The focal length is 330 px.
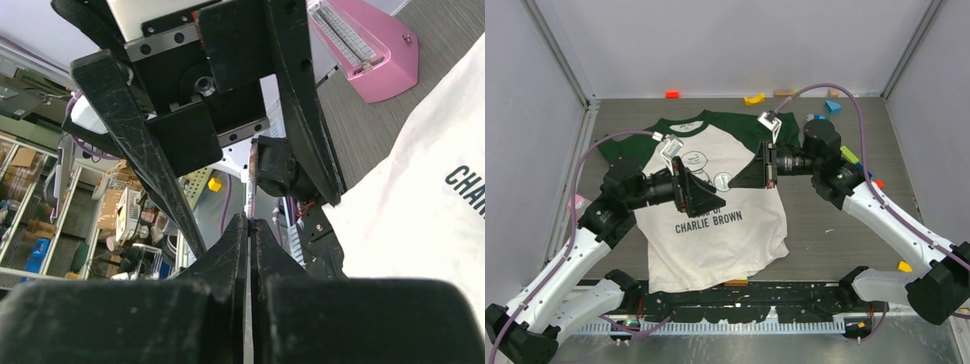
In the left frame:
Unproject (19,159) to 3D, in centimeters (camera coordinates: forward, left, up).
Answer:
(395.7, 263.0, 26.4)

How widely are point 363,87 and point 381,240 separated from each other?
251 mm

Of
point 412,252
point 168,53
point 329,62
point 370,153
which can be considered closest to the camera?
point 168,53

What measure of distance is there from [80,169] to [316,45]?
4.268m

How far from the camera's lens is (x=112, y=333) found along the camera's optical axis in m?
0.032

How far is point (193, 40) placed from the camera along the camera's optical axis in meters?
0.187

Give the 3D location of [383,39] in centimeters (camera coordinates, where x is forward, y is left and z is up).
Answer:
(46.9, -20.7, 21.0)

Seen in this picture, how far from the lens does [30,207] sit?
12.439ft

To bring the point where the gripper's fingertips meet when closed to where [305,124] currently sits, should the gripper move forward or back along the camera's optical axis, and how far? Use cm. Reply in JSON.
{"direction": "forward", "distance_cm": 3.4}

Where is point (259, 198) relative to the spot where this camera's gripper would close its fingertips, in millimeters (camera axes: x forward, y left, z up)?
(582, -35, -21)

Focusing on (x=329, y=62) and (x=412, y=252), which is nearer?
(x=412, y=252)

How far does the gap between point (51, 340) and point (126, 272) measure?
10.229ft

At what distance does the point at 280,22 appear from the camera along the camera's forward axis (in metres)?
0.173

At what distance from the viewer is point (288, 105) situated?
19.1 cm

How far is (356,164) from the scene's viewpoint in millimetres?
540

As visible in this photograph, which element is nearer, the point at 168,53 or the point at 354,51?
the point at 168,53

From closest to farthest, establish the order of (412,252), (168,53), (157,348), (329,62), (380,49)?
(157,348) < (168,53) < (412,252) < (380,49) < (329,62)

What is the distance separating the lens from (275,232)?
0.647 metres

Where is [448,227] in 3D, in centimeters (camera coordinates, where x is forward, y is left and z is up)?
(37.8, -24.7, -5.4)

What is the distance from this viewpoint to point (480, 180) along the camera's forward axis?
369 millimetres

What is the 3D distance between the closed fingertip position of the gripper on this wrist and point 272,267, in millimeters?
66

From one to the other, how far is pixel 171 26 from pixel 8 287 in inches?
164.88

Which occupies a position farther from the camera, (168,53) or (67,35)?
(67,35)

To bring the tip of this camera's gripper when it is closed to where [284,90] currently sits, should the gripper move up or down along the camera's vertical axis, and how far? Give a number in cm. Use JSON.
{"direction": "up", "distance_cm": 7.0}

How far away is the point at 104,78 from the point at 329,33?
1.309 feet

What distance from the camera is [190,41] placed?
184 millimetres

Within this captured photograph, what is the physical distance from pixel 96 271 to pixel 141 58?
150.89 inches
